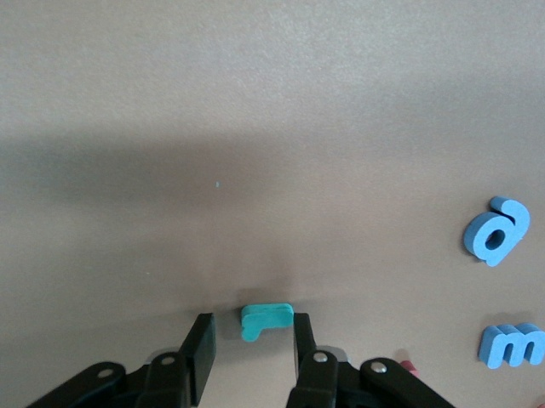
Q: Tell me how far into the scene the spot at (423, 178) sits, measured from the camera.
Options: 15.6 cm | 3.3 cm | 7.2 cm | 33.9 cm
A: 15.6 cm
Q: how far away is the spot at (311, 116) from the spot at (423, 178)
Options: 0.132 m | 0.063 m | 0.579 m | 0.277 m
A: 0.063 m
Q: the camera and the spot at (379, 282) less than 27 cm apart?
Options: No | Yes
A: Yes
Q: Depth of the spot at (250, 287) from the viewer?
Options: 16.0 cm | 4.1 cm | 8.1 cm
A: 16.0 cm
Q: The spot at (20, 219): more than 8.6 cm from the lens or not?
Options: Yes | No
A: Yes
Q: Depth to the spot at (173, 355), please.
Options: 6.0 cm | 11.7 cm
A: 11.7 cm
